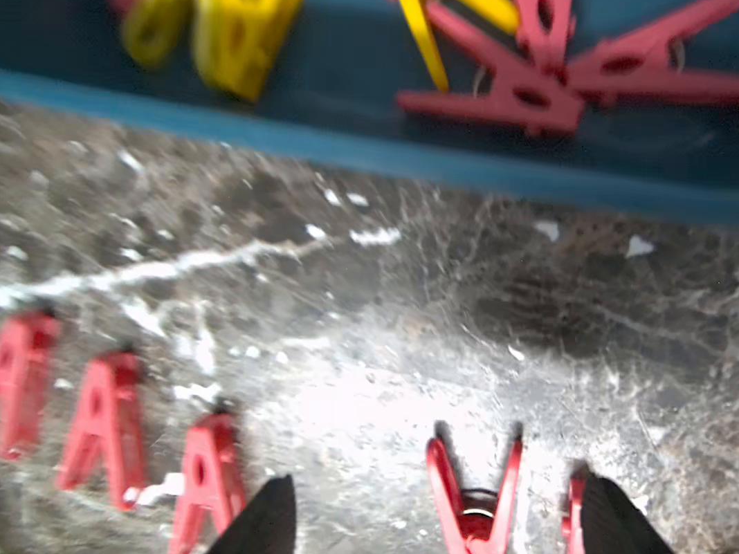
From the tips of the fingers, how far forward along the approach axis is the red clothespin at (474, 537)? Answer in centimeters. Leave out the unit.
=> 3.2
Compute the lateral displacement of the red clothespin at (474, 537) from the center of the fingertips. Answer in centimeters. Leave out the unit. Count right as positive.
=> +1.2
